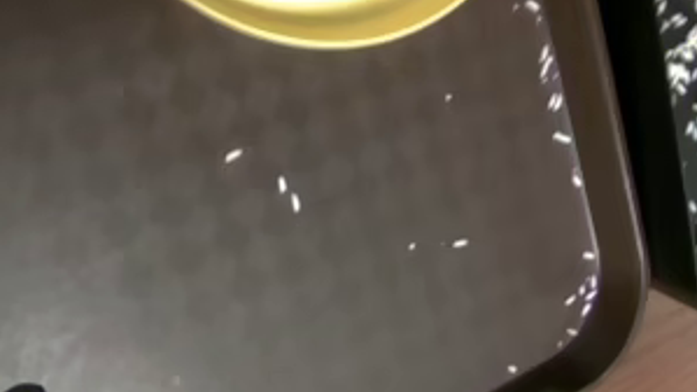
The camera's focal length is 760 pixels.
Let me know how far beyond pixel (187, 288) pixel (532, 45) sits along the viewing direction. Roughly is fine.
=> approx. 6 cm
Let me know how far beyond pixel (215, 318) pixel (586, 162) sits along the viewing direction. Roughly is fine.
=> approx. 7 cm
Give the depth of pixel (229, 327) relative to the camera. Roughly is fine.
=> approx. 26 cm
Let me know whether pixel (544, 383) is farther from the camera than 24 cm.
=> yes
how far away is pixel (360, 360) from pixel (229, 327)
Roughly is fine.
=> approx. 5 cm
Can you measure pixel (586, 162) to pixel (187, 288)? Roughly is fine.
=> approx. 18 cm
